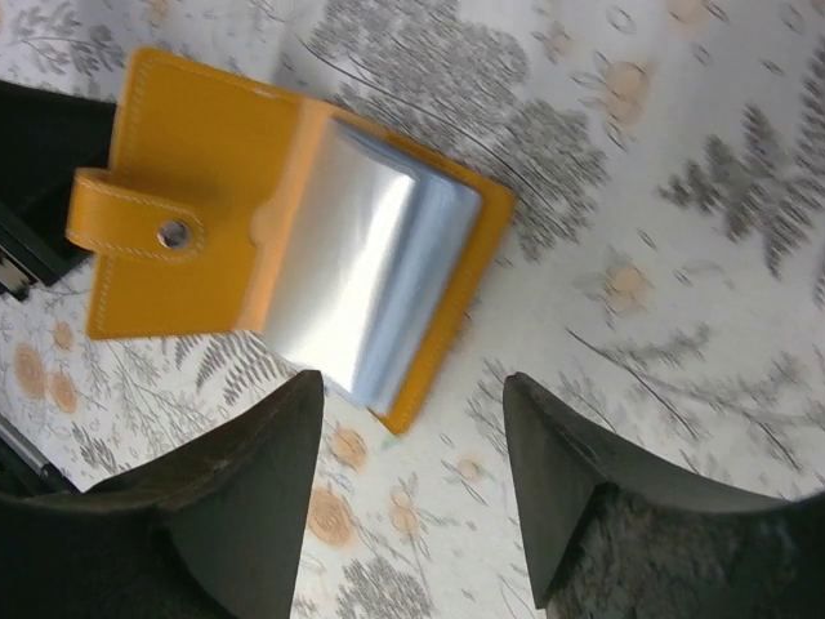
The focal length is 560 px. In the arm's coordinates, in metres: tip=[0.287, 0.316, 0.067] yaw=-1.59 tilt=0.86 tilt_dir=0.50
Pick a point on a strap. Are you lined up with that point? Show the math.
Strap: pixel (119, 216)
Spot straight below the gripper: (498, 342)
Gap right in the picture: about -0.104 m
Gap up in the picture: about 0.046 m
Picture right, in the arm's axes = (cos(yaw), sin(yaw)) = (cos(-1.59), sin(-1.59)) = (-0.019, -1.000)
Picture up, in the arm's axes = (-sin(yaw), cos(yaw)) = (1.000, -0.019)
Move = gap right * picture right + gap up * picture up = -0.104 * (-0.019, -1.000) + 0.046 * (1.000, -0.019) = (0.048, 0.103) m
Goal = tip + move = (0.287, 0.316) + (0.048, 0.103) = (0.335, 0.419) m
Distance to move = sqrt(0.048^2 + 0.103^2) = 0.114 m
Lined up (within 0.02 m)? 0.114 >= 0.02, so no
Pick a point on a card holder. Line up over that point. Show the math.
Card holder: pixel (275, 222)
Spot straight below the gripper: (498, 342)
Gap right in the picture: about -0.091 m
Gap up in the picture: about 0.043 m
Picture right, in the arm's axes = (cos(yaw), sin(yaw)) = (cos(-1.59), sin(-1.59)) = (-0.019, -1.000)
Picture up, in the arm's axes = (-sin(yaw), cos(yaw)) = (1.000, -0.019)
Move = gap right * picture right + gap up * picture up = -0.091 * (-0.019, -1.000) + 0.043 * (1.000, -0.019) = (0.045, 0.090) m
Goal = tip + move = (0.287, 0.316) + (0.045, 0.090) = (0.332, 0.406) m
Distance to move = sqrt(0.045^2 + 0.090^2) = 0.101 m
Already lined up (within 0.02 m)? 0.101 >= 0.02, so no
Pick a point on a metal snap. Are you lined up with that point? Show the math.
Metal snap: pixel (172, 235)
Spot straight below the gripper: (498, 342)
Gap right in the picture: about -0.101 m
Gap up in the picture: about 0.039 m
Picture right, in the arm's axes = (cos(yaw), sin(yaw)) = (cos(-1.59), sin(-1.59)) = (-0.019, -1.000)
Picture up, in the arm's axes = (-sin(yaw), cos(yaw)) = (1.000, -0.019)
Move = gap right * picture right + gap up * picture up = -0.101 * (-0.019, -1.000) + 0.039 * (1.000, -0.019) = (0.041, 0.100) m
Goal = tip + move = (0.287, 0.316) + (0.041, 0.100) = (0.328, 0.416) m
Distance to move = sqrt(0.041^2 + 0.100^2) = 0.108 m
Lined up (within 0.02 m)? 0.108 >= 0.02, so no
